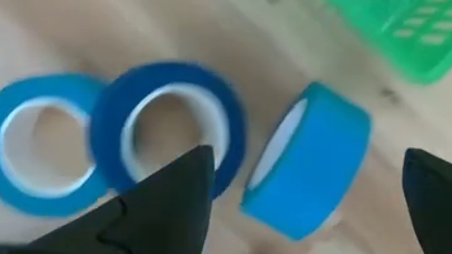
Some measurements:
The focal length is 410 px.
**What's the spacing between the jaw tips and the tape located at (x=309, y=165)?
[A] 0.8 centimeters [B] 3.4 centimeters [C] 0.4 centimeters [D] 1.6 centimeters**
[B]

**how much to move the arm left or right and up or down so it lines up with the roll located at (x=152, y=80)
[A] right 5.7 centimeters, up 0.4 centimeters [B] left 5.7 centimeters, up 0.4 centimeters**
[B]

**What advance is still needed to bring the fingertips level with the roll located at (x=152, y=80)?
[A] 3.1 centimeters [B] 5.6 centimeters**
[B]

